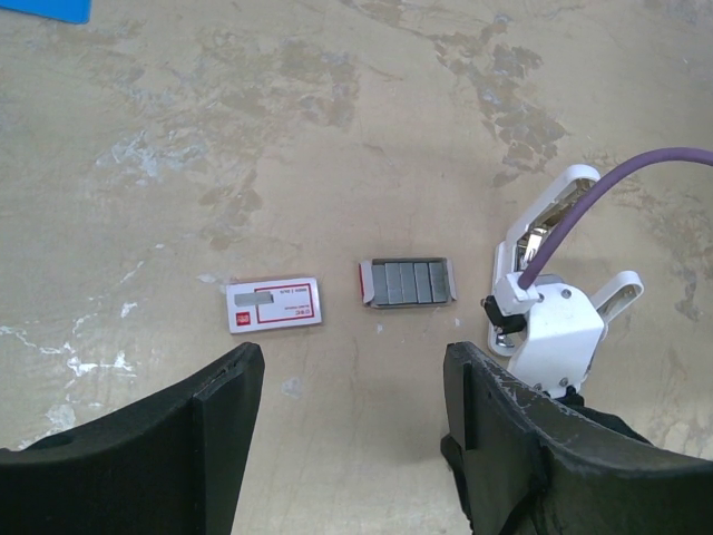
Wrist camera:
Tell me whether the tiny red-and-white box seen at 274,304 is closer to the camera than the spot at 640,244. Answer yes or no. yes
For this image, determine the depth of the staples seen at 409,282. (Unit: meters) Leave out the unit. 0.404
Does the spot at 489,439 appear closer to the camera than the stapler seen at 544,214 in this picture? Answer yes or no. yes
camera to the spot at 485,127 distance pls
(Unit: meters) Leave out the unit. 0.471
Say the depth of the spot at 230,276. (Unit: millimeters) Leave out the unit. 380
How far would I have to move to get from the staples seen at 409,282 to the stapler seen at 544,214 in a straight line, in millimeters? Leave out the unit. 123
